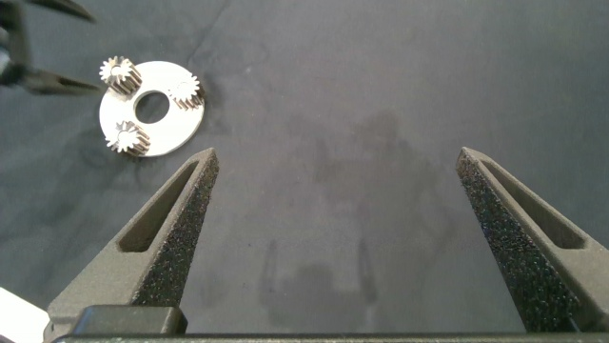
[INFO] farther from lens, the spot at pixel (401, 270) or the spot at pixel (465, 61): spot at pixel (465, 61)
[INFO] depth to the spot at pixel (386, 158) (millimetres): 399
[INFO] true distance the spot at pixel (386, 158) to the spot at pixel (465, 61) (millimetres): 190
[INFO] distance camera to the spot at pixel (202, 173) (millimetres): 107
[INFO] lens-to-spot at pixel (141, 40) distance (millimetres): 452
